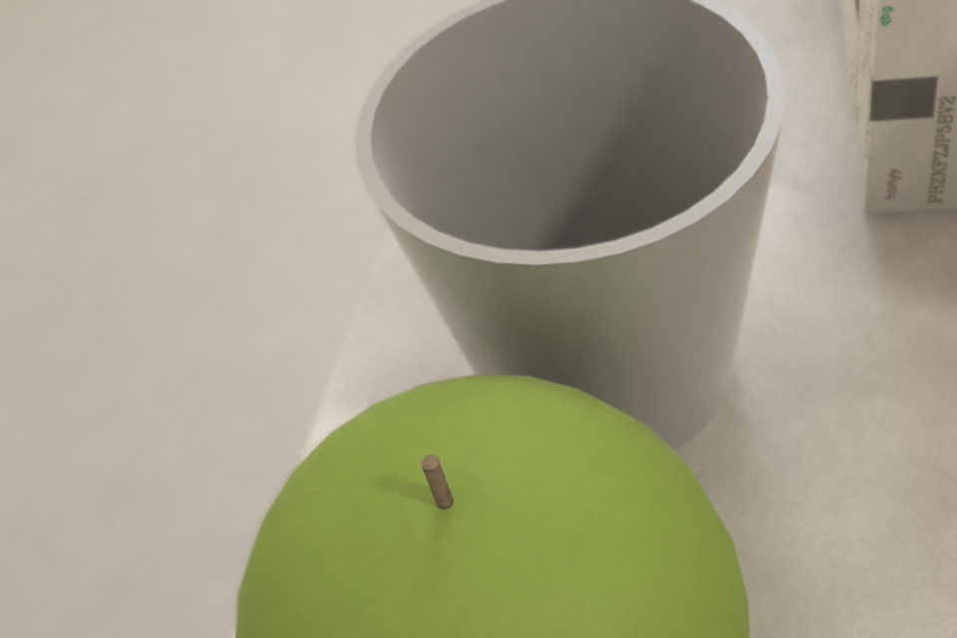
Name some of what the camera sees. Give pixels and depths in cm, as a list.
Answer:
- cup (581, 170): 27.8 cm

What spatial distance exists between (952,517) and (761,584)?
0.130 ft

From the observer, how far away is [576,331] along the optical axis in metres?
0.219

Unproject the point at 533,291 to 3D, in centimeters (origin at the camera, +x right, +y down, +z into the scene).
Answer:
(0.9, -0.5, 21.0)

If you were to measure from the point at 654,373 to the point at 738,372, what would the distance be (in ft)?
0.156

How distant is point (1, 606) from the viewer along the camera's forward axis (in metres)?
1.255

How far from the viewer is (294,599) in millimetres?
179

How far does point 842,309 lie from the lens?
283mm

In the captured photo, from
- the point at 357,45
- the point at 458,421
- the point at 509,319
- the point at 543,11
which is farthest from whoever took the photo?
the point at 357,45

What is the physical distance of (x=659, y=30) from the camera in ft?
0.816

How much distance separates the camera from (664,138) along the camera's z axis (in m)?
0.265

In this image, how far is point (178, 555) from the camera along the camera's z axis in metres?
1.255

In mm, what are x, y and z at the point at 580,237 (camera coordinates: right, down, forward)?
(23, -19, 289)

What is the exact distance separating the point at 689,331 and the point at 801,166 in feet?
0.336

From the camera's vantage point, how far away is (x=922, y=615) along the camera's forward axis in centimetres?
23.3

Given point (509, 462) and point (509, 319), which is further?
point (509, 319)

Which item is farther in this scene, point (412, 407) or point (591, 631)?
point (412, 407)

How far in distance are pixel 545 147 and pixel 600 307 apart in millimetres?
70
